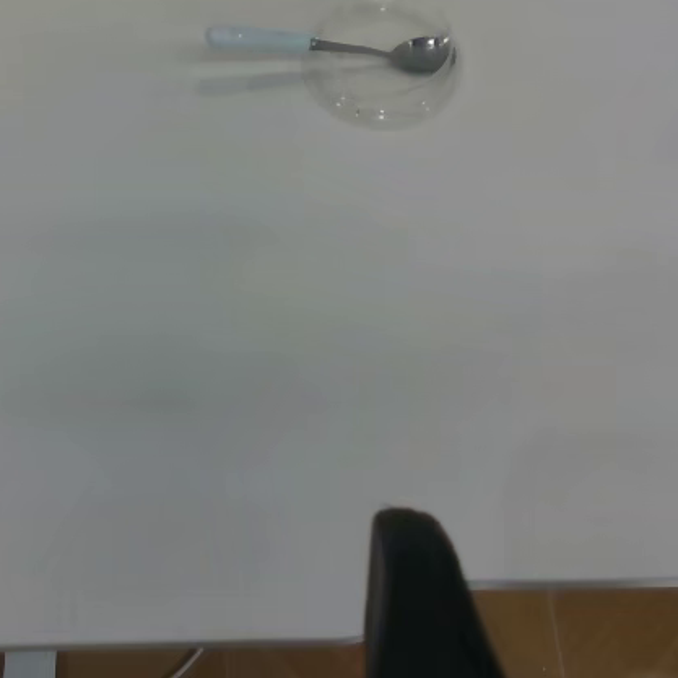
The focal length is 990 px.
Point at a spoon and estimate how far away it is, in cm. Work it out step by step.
Location: (421, 56)
Edges: (206, 43), (448, 55)
Span in the image = sqrt((448 - 206)**2 + (55 - 43)**2) = 242 px
Real span ~ 13.9 cm
Depth = focal length * real span / span in the image = 990 * 13.9 / 242 = 56.9 cm
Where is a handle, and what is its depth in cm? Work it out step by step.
Location: (223, 38)
Edges: (206, 37), (310, 42)
Span in the image = sqrt((310 - 206)**2 + (42 - 37)**2) = 104 px
Real span ~ 6.0 cm
Depth = focal length * real span / span in the image = 990 * 6.0 / 104 = 57.1 cm
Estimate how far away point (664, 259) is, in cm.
52.0
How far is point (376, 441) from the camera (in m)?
0.477
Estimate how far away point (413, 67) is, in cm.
57.1
